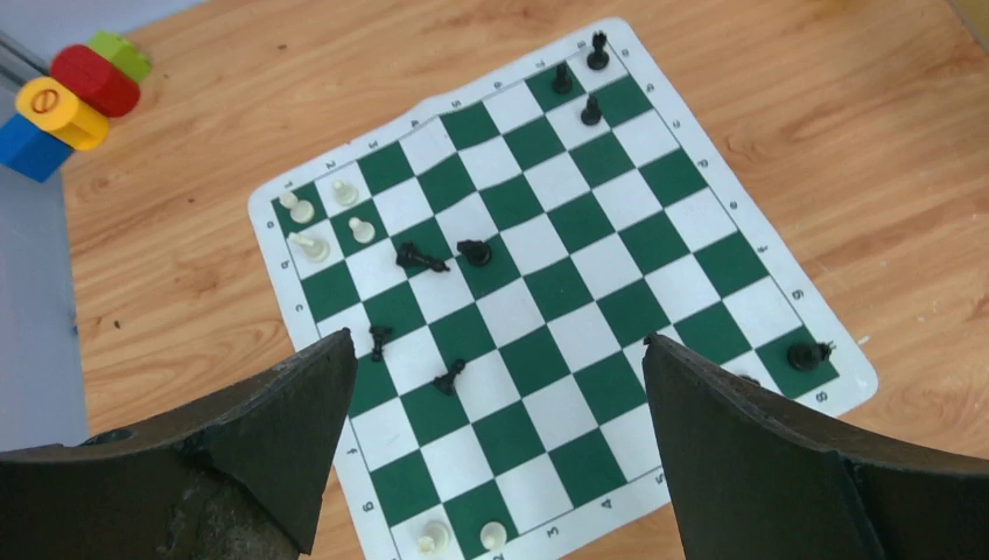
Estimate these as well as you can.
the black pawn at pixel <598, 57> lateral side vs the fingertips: right
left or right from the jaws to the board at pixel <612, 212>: right
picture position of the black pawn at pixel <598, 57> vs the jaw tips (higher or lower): higher
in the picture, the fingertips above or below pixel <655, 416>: above
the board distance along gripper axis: 18.5 centimeters
